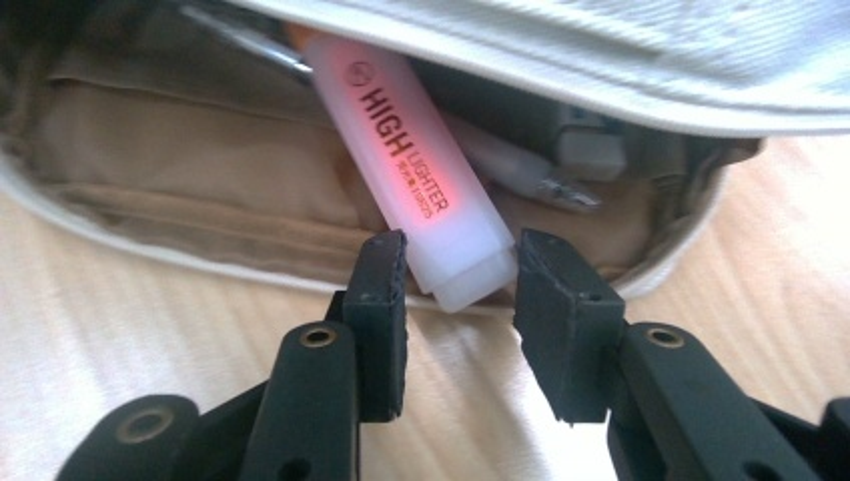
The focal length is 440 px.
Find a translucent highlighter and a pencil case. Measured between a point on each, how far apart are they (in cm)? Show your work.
Translucent highlighter: pixel (436, 205), depth ~ 9.5 cm
Pencil case: pixel (175, 155), depth ~ 13.0 cm
Gap across the image ~ 7.9 cm
Depth gap = 13.0 - 9.5 = 3.5 cm
Straight-line distance = sqrt(gap across the image**2 + depth gap**2) = sqrt(7.9**2 + 3.5**2) = 8.6 cm
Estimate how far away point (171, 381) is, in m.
0.117
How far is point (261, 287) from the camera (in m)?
0.126
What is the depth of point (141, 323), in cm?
12.2
